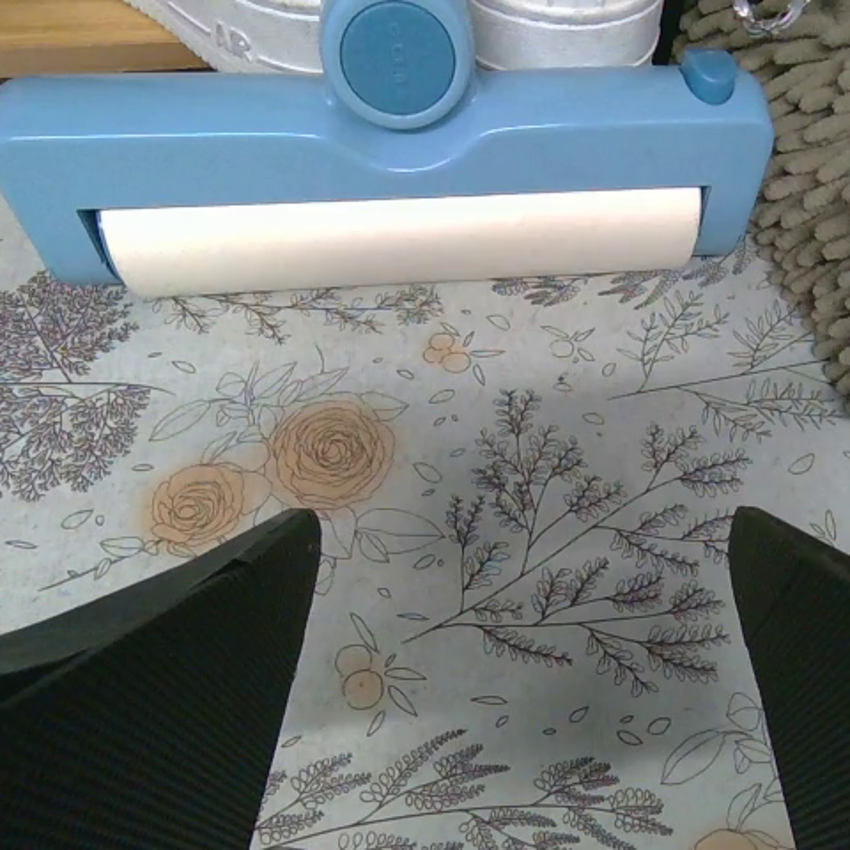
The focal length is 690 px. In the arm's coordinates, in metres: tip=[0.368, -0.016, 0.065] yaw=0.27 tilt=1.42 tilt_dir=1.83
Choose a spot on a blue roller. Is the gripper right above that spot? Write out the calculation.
Blue roller: pixel (379, 151)
Spot straight below the gripper: (511, 596)
Offset right in the picture ≈ -0.041 m
Offset up in the picture ≈ 0.110 m
Picture right, in the arm's axes = (cos(yaw), sin(yaw)) = (cos(0.27), sin(0.27)) = (0.964, 0.267)
Picture up, in the arm's axes = (-sin(yaw), cos(yaw)) = (-0.267, 0.964)
Move = offset right × picture right + offset up × picture up = -0.041 × (0.964, 0.267) + 0.110 × (-0.267, 0.964) = (-0.069, 0.095) m
Goal = tip + move = (0.368, -0.016) + (-0.069, 0.095) = (0.299, 0.079) m
Distance to move = √((-0.069)² + 0.095²) = 0.117 m
Lined up (within 0.02 m)? 0.117 ≥ 0.02, so no
